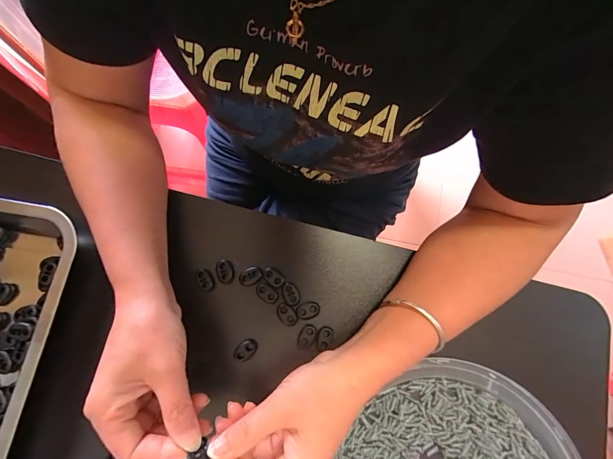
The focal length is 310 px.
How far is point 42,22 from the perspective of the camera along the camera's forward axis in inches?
9.75

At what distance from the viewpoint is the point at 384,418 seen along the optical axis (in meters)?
0.274

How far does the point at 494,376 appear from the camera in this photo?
0.279m

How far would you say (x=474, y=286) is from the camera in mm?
248

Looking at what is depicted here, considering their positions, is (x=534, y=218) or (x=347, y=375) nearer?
(x=347, y=375)

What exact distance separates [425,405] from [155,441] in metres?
0.218

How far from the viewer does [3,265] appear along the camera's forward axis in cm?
31.3

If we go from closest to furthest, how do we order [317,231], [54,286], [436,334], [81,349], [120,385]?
[120,385]
[436,334]
[54,286]
[81,349]
[317,231]

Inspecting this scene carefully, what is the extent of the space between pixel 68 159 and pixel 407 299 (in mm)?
320

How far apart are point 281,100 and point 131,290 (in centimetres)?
19.2

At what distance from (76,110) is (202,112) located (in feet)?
1.545

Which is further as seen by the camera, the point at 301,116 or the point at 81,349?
the point at 81,349

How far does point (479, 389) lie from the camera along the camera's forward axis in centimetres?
28.2

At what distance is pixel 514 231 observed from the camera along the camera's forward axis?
0.265m

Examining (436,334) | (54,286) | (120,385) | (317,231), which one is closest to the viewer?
(120,385)

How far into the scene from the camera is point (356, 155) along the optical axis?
0.853ft

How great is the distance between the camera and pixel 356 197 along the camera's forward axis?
453mm

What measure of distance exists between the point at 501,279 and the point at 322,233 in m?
0.237

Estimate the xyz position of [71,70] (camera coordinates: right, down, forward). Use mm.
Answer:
(-202, -136, 269)

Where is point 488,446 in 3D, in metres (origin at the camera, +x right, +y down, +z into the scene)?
(0.157, 0.187, 0.271)

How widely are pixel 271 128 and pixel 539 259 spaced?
0.839 feet

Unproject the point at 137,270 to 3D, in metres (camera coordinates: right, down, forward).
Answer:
(-0.128, 0.031, 0.239)
